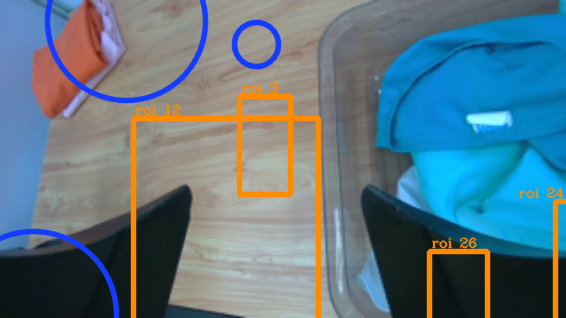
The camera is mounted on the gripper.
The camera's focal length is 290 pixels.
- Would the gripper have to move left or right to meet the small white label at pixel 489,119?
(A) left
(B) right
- (B) right
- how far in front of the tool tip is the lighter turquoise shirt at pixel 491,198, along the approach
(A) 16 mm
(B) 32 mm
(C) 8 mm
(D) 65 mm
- (B) 32 mm
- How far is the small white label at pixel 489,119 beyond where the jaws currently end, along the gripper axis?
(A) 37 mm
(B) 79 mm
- (B) 79 mm
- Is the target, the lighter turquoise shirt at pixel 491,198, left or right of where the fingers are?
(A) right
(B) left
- (A) right
